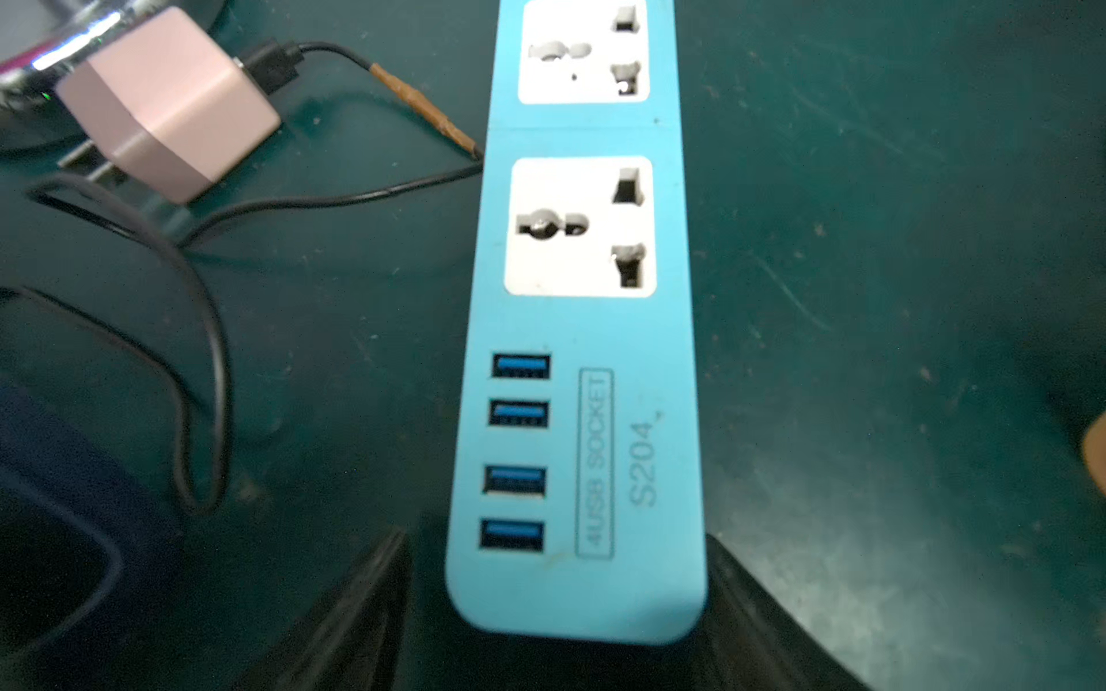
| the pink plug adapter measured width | 5 centimeters |
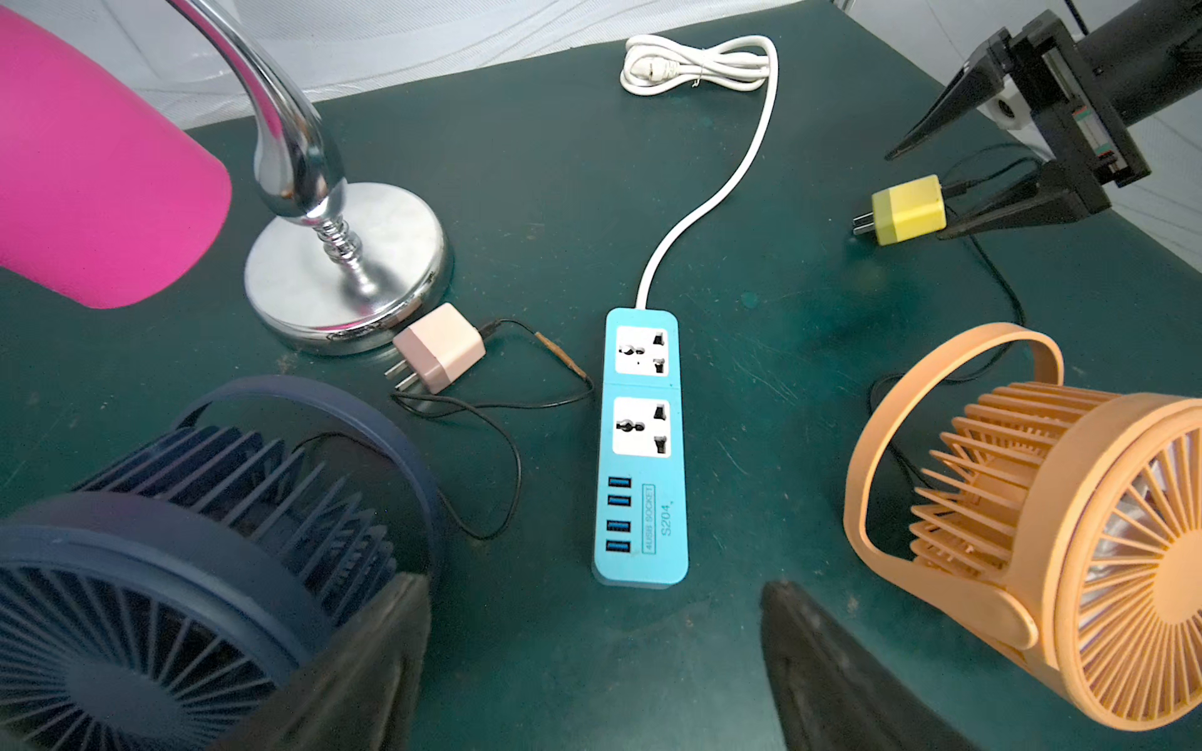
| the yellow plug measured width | 4 centimeters |
